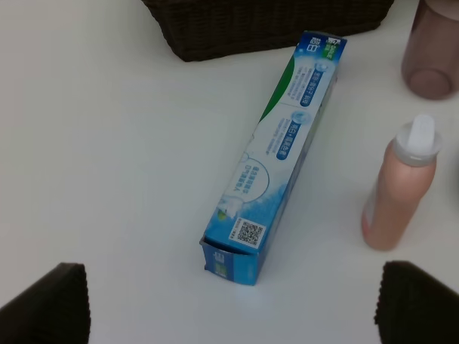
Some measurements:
**How far off are the gripper fingertips from the toothpaste box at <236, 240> (inches)?**
7.4

**Give the lateral move that would center the gripper on the pink pump bottle at <408, 170>. Give it in inches.**
right: 4.5

**what's the forward distance to the pink pump bottle at <408, 170> from the fingertips along the approach axis
Give it in inches.**
6.5

